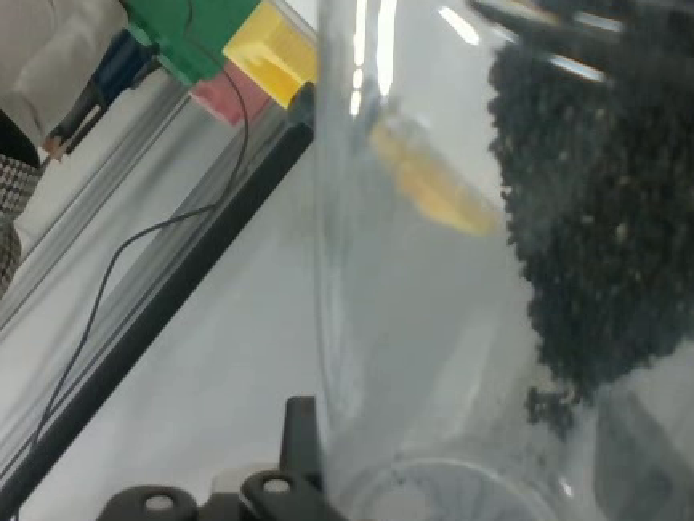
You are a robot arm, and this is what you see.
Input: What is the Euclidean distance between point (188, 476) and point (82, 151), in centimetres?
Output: 183.7
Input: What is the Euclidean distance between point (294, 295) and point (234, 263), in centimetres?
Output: 25.3
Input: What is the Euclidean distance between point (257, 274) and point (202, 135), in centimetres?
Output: 85.4
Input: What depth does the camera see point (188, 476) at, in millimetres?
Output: 1442
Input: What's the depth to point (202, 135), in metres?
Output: 2.440
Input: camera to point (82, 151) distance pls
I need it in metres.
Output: 3.043
